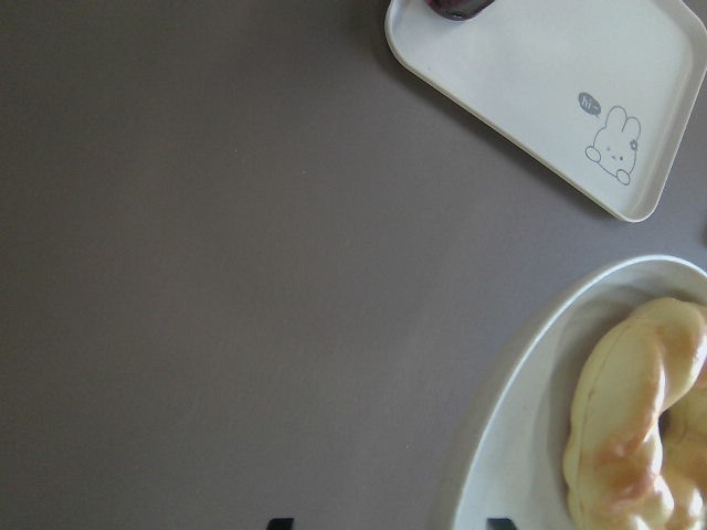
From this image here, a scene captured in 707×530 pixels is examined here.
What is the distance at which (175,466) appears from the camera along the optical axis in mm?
340

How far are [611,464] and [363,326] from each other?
22.3cm

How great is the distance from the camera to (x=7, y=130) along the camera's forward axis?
30.2 cm

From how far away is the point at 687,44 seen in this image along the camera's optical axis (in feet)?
1.664

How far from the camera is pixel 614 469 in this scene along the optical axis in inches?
7.20

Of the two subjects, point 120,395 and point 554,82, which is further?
point 554,82

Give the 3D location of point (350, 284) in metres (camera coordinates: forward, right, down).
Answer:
(0.383, -0.002, 0.012)

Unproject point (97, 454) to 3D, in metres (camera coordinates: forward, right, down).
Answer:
(0.323, -0.161, 0.118)

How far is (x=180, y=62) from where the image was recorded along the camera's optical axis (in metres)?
0.336

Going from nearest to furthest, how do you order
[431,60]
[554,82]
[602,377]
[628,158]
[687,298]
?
1. [602,377]
2. [687,298]
3. [431,60]
4. [554,82]
5. [628,158]

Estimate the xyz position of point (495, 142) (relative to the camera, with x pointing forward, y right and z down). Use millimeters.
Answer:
(427, 117, -104)

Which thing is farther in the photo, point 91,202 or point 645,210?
point 645,210

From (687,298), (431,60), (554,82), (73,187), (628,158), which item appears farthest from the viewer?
(628,158)

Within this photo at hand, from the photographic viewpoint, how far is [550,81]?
44.5 centimetres

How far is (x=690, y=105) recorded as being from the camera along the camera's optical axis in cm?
51.0

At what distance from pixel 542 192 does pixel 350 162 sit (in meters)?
0.179

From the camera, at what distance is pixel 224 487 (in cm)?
35.2

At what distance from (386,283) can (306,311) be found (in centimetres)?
6.6

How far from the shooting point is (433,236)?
1.337ft

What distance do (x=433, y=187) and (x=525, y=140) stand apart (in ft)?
0.320

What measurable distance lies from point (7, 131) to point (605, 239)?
0.472 meters

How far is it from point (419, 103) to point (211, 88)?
15.7cm

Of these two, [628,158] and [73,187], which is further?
[628,158]
